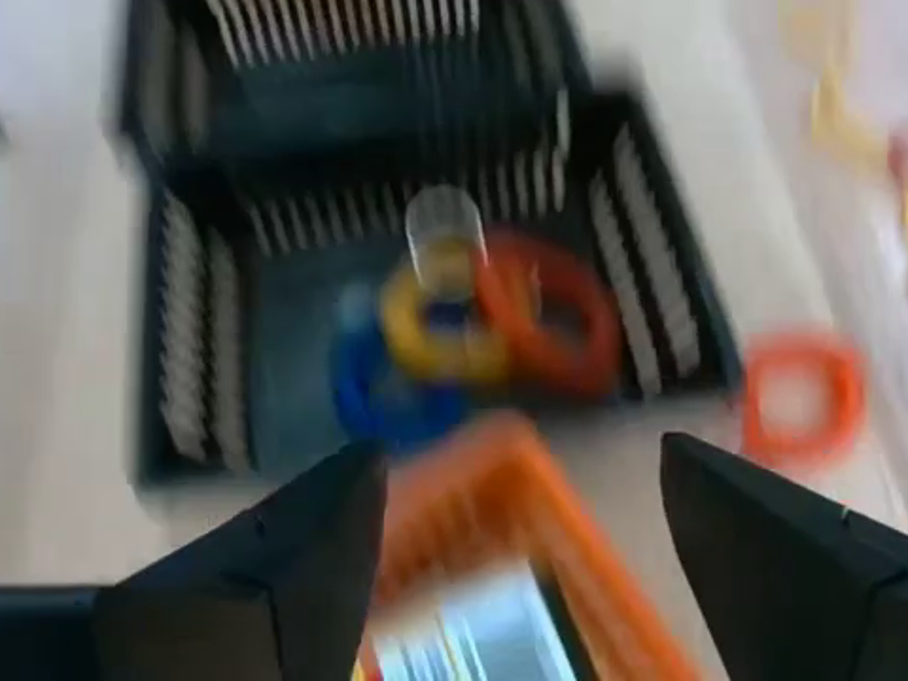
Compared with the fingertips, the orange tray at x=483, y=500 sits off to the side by 6 mm left.
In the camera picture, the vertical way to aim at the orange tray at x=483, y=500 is down.
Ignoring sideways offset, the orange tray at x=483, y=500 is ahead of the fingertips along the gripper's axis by 31 mm.
